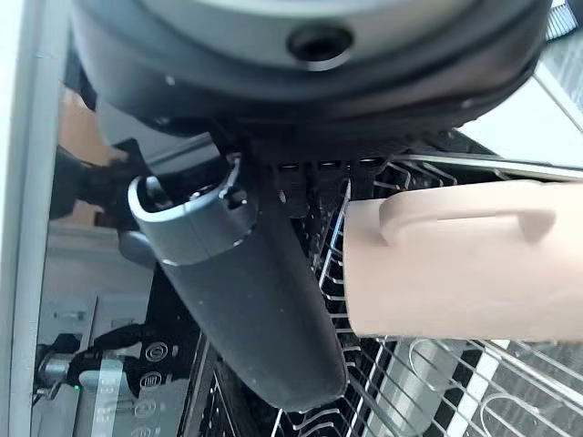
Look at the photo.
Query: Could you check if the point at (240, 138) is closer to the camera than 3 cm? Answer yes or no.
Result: No.
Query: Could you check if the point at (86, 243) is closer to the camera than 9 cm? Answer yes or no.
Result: No.
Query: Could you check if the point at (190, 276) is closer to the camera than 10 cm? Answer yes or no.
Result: Yes.
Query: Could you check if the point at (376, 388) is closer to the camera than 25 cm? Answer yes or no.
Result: No.
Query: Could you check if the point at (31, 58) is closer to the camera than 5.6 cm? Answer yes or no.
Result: No.
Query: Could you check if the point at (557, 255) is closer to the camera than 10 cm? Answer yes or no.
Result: No.
